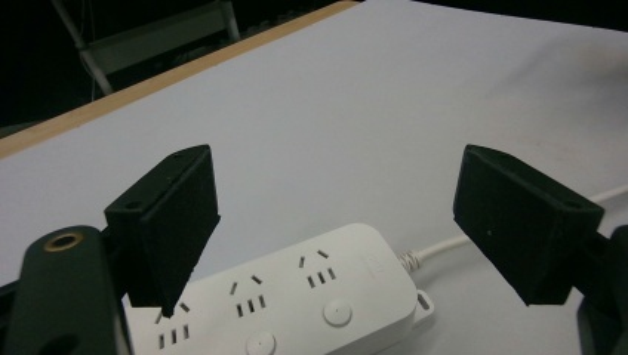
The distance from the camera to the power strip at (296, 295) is 180 millimeters.
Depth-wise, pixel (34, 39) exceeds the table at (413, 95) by 805 millimeters.
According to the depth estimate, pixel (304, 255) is 199 millimeters from the camera.
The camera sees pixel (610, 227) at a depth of 226 millimeters.
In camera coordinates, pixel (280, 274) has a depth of 190 millimeters.
